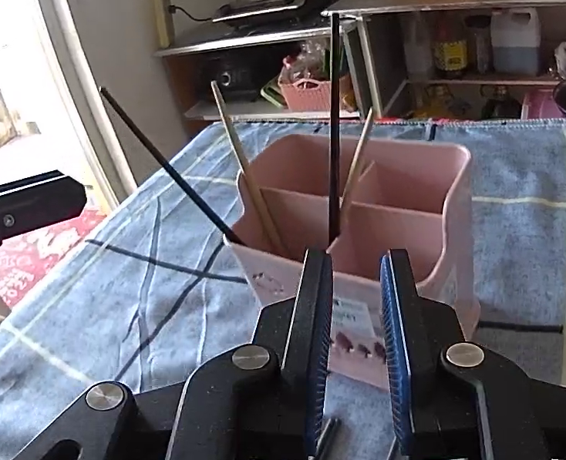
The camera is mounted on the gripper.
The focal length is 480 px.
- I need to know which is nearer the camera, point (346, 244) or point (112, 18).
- point (346, 244)
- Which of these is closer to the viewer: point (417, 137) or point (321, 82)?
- point (417, 137)
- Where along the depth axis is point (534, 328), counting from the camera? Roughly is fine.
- 305 millimeters
